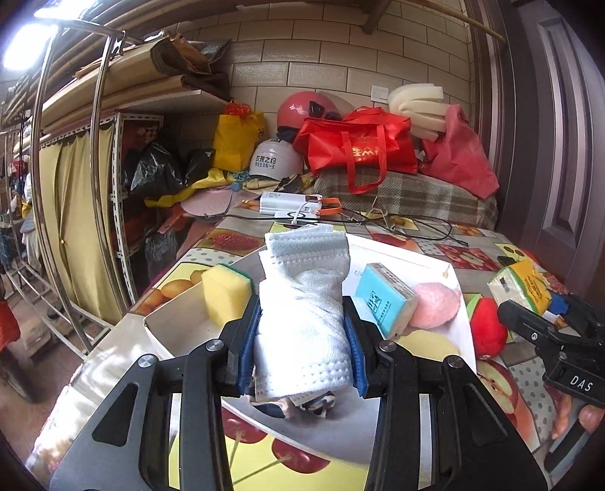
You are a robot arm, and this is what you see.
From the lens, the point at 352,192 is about 0.71 m away.
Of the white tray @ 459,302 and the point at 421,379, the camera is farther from the white tray @ 459,302.
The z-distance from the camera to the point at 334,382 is 0.07 m.
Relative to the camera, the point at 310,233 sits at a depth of 0.12 m.
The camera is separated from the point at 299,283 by 0.10 m.
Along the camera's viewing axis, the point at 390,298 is 0.20 m out.
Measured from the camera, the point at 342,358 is 0.08 m away.
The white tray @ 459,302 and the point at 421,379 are 0.21 m apart.
